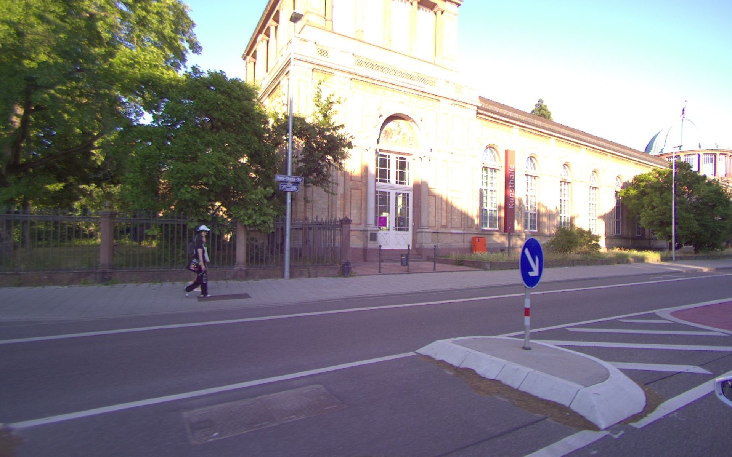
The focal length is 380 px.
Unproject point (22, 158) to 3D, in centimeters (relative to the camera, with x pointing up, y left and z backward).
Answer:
(245, 1211, -1313)

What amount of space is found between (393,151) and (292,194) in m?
6.65

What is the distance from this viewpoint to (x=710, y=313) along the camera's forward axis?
7597 mm

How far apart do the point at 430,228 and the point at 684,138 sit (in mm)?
68572

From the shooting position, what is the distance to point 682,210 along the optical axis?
31396 mm

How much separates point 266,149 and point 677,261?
91.4 feet

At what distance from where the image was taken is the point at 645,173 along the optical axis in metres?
34.5

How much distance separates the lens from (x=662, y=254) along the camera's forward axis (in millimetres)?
28806

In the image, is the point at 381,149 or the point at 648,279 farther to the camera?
the point at 381,149

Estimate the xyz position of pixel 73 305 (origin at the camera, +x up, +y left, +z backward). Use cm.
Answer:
(-152, 629, -798)

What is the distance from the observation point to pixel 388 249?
67.9 ft

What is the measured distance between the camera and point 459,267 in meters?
16.7

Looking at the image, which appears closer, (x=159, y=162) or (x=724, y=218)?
(x=159, y=162)

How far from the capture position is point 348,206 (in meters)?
19.6

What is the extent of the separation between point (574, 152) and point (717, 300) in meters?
26.7

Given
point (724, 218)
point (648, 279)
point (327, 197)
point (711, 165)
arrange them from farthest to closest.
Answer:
point (711, 165) → point (724, 218) → point (327, 197) → point (648, 279)

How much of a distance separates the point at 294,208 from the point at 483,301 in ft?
36.7

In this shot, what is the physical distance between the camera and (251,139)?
11886 mm

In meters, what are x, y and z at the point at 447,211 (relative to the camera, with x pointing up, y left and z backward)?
(1.15, -4.82, -22.91)

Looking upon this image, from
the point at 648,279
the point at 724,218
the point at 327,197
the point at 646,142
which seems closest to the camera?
the point at 648,279

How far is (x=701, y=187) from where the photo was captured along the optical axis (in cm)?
3160

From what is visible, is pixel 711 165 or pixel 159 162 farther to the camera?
pixel 711 165

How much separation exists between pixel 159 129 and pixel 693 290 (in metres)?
16.4
